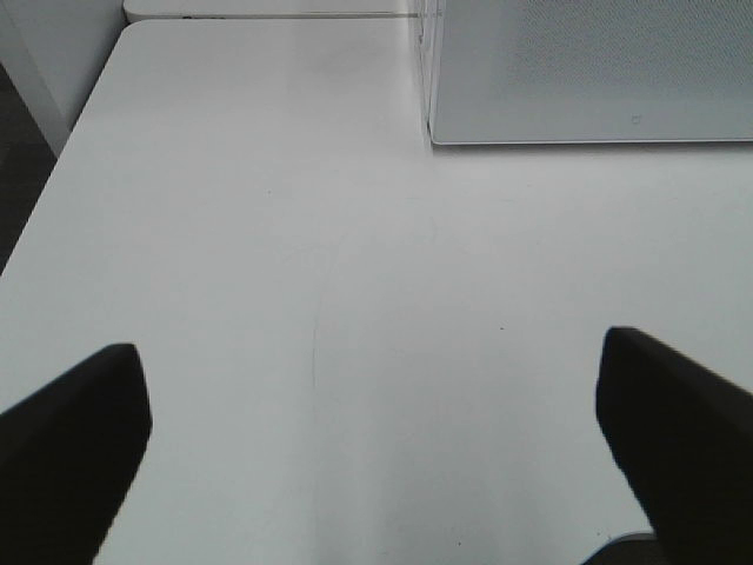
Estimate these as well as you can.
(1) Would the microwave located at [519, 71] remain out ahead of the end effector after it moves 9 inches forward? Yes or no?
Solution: Yes.
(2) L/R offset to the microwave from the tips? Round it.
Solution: Right by 5 inches.
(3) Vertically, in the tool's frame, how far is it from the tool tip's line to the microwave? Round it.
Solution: Up by 2 inches.
